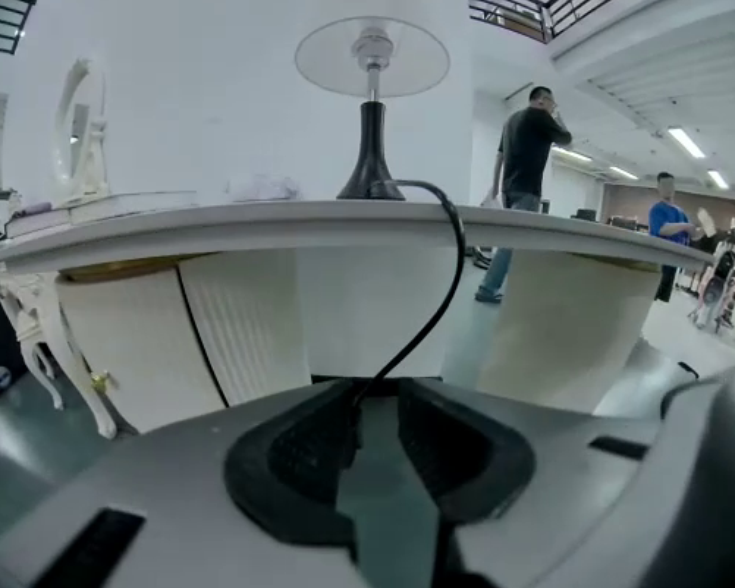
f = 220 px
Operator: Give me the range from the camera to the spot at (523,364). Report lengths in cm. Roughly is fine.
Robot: 35 cm.
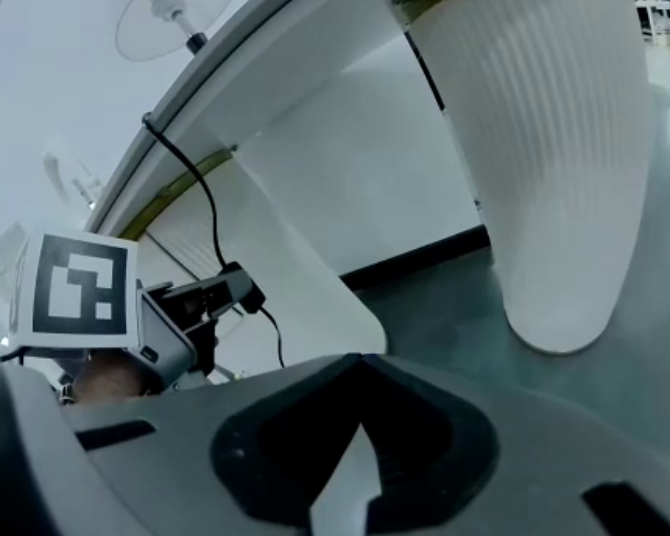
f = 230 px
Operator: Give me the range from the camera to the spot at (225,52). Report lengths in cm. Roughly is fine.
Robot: 12 cm.
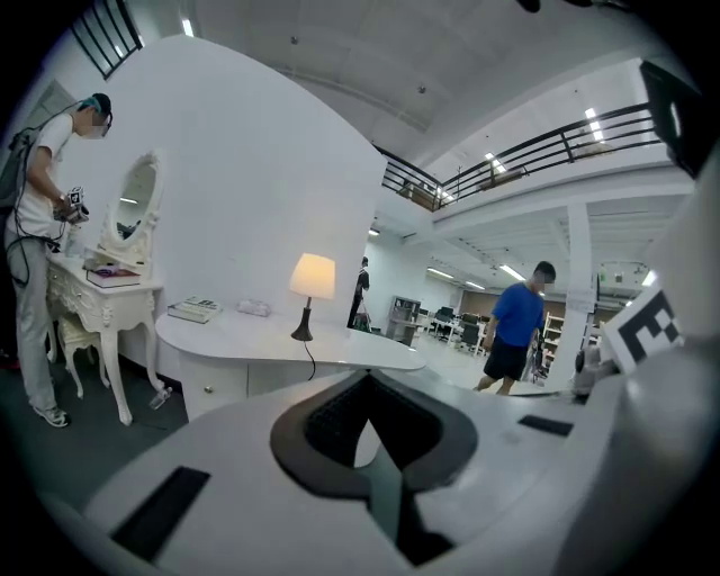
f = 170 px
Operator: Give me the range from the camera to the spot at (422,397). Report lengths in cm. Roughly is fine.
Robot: 7 cm.
